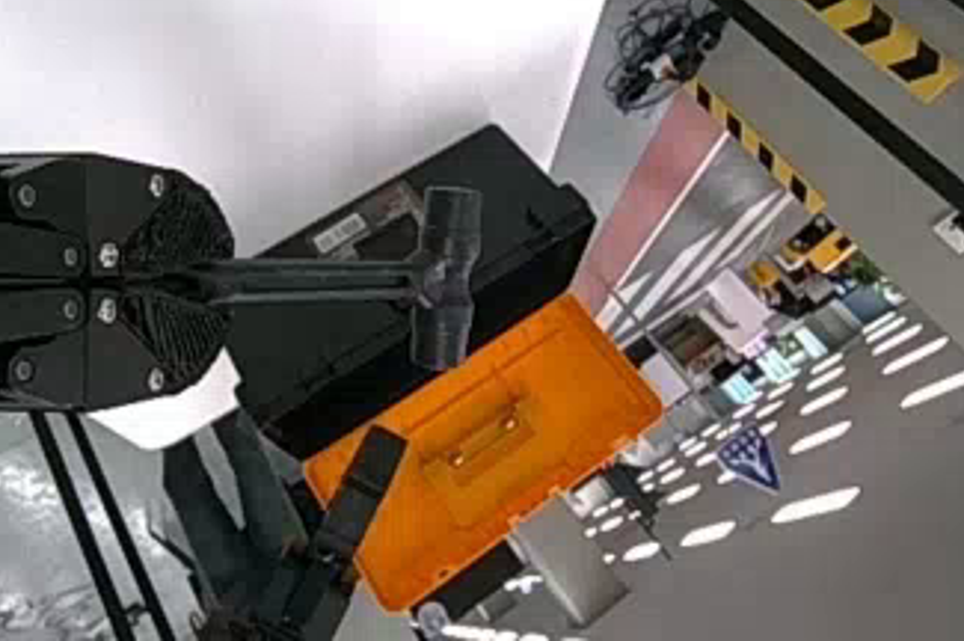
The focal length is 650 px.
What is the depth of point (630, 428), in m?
0.694
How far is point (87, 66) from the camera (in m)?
0.352
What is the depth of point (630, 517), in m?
8.909
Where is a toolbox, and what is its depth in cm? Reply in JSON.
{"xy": [517, 425], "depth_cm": 71.9}
